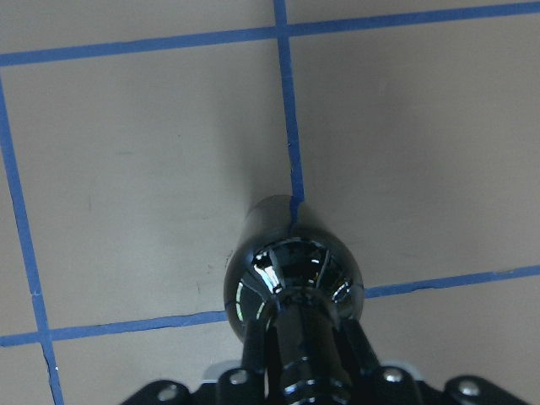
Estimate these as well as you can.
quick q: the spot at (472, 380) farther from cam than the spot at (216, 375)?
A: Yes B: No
B
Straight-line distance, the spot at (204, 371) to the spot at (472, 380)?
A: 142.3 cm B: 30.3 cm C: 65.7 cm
B
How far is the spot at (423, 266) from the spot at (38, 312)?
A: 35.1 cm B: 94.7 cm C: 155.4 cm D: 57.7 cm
A
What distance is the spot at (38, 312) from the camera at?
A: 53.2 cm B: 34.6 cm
B
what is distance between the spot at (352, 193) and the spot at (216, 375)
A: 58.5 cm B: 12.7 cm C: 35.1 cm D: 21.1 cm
D
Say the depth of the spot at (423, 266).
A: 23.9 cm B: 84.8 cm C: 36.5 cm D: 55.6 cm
C
